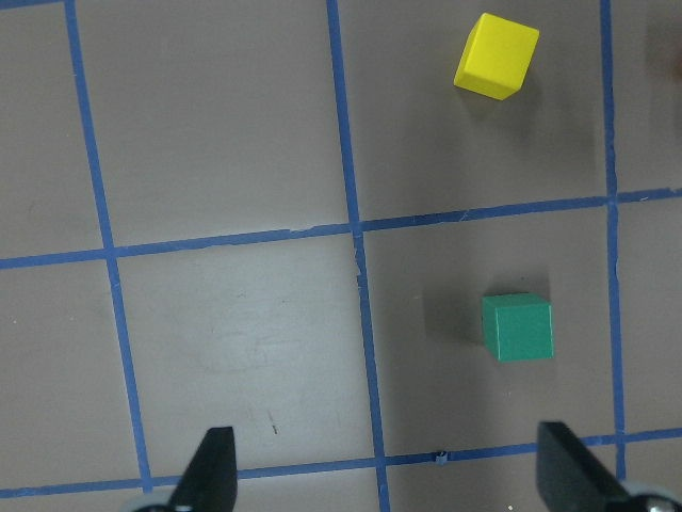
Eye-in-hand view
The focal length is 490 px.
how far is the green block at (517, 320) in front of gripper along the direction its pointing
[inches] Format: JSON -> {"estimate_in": 10.3}
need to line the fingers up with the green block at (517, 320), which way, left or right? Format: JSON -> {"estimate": "right"}
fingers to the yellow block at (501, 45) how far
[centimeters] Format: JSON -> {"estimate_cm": 35.0}
